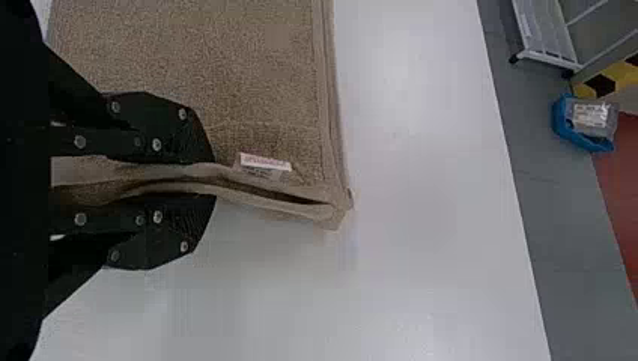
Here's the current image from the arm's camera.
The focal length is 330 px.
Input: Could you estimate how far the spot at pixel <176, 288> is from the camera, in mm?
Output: approx. 181mm
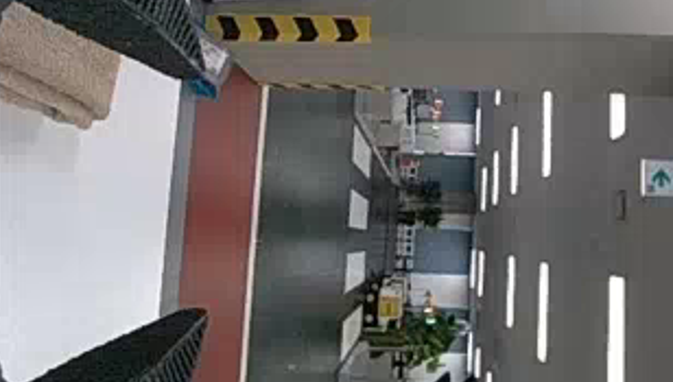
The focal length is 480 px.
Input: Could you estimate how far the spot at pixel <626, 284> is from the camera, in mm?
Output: approx. 3524mm
